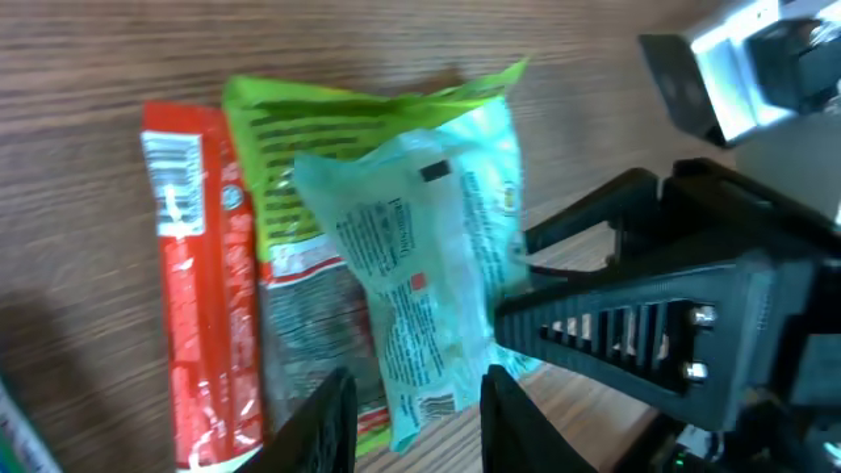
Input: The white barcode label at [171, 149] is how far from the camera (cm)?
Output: Roughly 13.4 cm from the viewpoint.
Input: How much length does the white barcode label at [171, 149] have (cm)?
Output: It's 3.3 cm long.
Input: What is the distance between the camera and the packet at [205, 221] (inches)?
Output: It's about 5.5 in away.
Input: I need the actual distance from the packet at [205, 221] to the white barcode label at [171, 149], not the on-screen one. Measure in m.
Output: About 0.025 m, straight-line.
